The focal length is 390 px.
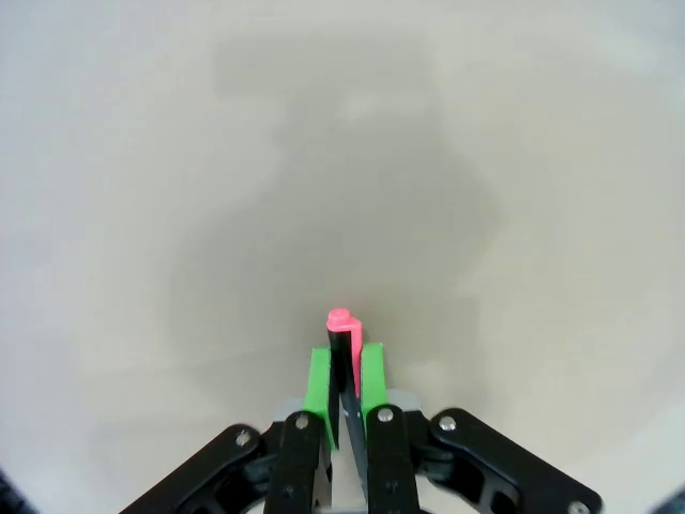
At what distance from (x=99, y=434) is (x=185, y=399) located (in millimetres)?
75

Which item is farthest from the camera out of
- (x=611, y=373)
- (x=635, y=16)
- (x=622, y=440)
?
(x=622, y=440)

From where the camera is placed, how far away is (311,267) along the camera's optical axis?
0.504 ft

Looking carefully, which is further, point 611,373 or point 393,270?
point 611,373

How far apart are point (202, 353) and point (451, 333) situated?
112mm

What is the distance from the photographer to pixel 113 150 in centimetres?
13.5

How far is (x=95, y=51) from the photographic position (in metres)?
0.120

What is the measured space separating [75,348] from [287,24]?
181 mm

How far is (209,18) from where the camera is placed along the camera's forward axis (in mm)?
120

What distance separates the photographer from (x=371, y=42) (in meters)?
0.125

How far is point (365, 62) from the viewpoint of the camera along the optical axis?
128 mm

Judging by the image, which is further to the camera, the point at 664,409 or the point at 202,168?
the point at 664,409

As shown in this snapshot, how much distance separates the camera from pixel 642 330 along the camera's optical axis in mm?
173

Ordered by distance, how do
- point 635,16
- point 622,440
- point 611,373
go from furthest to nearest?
point 622,440
point 611,373
point 635,16

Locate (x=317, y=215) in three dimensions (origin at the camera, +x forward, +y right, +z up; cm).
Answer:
(14.7, -1.0, 1.8)

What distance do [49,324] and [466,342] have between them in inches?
8.21

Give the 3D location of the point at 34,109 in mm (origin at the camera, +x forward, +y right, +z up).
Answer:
(126, -140, 70)

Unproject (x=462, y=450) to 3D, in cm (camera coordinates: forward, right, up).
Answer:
(9.0, 3.1, -4.8)

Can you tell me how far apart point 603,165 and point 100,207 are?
0.719 feet

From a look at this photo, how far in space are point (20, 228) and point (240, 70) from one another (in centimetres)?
13.3

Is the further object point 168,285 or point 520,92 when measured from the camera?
point 168,285

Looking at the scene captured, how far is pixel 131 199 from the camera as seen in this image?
142 mm

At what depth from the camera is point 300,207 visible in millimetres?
146
